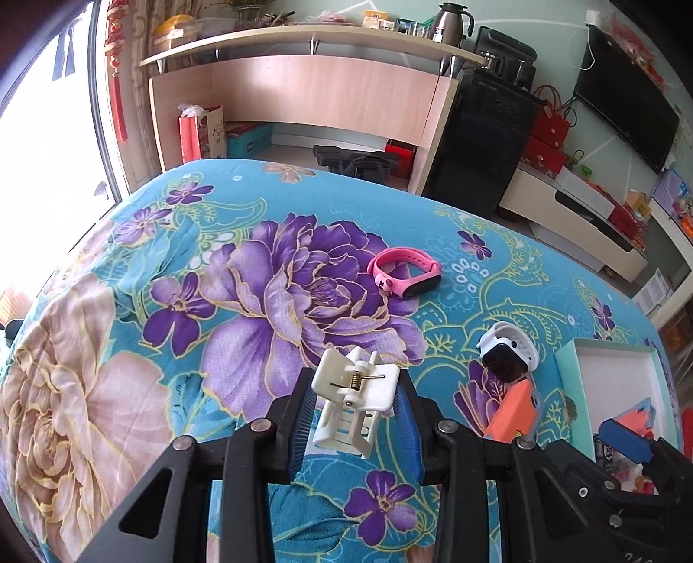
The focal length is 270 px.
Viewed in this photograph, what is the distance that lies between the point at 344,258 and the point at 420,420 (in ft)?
0.603

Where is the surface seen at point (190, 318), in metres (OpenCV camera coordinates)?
(-0.124, 0.010, 0.178)

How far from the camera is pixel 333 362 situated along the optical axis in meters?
0.114

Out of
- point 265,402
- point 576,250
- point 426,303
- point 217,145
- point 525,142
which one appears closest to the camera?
point 265,402

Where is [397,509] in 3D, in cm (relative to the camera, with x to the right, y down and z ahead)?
(2.8, 12.2, 12.4)

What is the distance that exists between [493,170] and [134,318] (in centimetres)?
127.8

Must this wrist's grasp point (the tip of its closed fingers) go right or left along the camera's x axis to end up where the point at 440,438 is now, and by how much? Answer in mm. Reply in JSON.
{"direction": "right", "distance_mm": 28}

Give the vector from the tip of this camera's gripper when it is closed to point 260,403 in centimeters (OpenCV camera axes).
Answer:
(-5.8, 2.8, 2.4)

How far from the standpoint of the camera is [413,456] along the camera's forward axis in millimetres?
73

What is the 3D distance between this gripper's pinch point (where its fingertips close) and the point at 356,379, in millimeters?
17

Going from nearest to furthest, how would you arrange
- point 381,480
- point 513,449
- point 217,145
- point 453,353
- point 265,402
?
point 513,449, point 381,480, point 265,402, point 453,353, point 217,145

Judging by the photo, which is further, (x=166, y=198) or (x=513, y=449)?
(x=166, y=198)

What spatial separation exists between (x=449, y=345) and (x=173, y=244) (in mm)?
276

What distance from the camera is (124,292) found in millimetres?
164

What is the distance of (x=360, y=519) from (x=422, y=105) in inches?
53.91

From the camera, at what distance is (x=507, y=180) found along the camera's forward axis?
95.7 cm

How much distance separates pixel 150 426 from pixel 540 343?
0.342m

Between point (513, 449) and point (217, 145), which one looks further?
point (217, 145)

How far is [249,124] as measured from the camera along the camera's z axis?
1.148m

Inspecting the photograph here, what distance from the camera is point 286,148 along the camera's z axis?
1359 millimetres

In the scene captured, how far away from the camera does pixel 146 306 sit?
168 millimetres

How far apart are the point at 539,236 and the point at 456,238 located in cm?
134.4

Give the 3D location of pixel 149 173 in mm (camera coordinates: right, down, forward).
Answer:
(-1039, -682, 944)

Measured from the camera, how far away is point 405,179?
1204 millimetres

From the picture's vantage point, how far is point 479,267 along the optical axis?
262 millimetres

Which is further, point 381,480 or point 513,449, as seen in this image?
point 381,480

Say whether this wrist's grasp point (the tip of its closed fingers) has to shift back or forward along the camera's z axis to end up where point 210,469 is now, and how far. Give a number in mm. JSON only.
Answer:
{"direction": "back", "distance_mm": 68}
